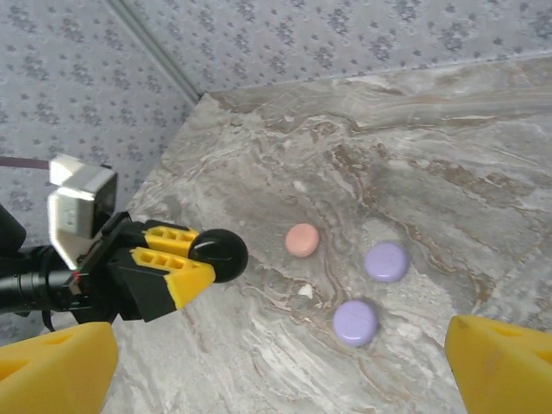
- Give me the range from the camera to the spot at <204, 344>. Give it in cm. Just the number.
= 47.0
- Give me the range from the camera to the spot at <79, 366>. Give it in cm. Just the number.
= 7.8
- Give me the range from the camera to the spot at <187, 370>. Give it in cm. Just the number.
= 46.1
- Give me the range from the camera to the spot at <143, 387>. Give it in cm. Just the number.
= 48.0
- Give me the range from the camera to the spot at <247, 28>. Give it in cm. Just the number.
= 68.1
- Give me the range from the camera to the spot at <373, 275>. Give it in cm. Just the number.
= 39.2
